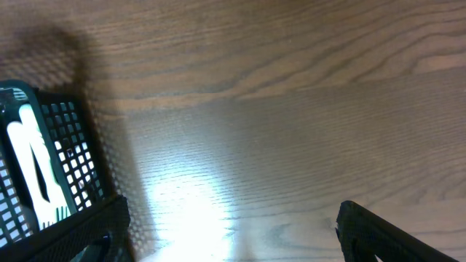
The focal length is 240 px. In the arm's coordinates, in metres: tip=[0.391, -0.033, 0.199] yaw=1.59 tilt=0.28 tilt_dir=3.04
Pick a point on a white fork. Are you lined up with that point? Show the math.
White fork: at (44, 210)
Spot straight below the gripper: (225, 132)
Gap right in the image ≈ -0.239 m
Gap up in the image ≈ -0.101 m
Image right, in the arm's axes = (cos(yaw), sin(yaw)) = (cos(1.59), sin(1.59)) = (-0.019, 1.000)
Image up, in the arm's axes = (-sin(yaw), cos(yaw)) = (-1.000, -0.019)
Move = gap right × image right + gap up × image up = -0.239 × (-0.019, 1.000) + (-0.101) × (-1.000, -0.019) = (0.106, -0.237) m
Target = tip + move = (0.391, -0.033) + (0.106, -0.237) = (0.497, -0.270) m
Length of the move = √(0.106² + (-0.237)²) = 0.260 m
Lined up (within 0.02 m)? 0.260 ≥ 0.02, so no
